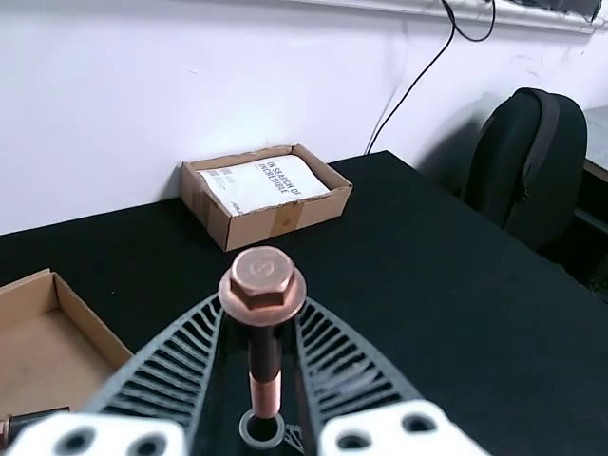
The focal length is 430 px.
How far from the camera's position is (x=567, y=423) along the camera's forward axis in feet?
1.338

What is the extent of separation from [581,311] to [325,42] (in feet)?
1.537

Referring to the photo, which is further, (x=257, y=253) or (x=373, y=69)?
(x=373, y=69)

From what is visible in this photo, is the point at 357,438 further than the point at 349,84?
No

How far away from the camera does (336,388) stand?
0.087m

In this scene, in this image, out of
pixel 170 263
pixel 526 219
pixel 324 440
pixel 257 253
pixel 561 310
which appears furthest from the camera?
pixel 526 219

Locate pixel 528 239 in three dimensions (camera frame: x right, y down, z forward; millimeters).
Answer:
(535, 43, 992)

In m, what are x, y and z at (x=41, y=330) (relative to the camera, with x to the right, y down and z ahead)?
(-0.195, 0.084, 0.334)

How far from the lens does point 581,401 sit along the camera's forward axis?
1.425ft

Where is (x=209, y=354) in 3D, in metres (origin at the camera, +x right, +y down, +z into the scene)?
(-0.019, 0.029, 0.095)

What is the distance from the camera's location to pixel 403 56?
634 millimetres

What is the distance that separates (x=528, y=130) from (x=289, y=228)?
59.8cm

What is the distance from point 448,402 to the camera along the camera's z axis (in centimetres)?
39.3

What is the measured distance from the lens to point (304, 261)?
487mm

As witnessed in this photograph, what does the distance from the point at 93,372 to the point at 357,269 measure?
0.293m

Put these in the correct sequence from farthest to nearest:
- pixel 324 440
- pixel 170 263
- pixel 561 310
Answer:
1. pixel 561 310
2. pixel 170 263
3. pixel 324 440

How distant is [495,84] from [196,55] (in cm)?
68.5

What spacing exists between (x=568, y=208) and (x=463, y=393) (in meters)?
0.828

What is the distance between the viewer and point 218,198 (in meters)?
0.445

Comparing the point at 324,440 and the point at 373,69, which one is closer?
the point at 324,440

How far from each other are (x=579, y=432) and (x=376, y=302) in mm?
219

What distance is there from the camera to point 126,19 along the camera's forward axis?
34.9 cm

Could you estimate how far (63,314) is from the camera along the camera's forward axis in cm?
34.7
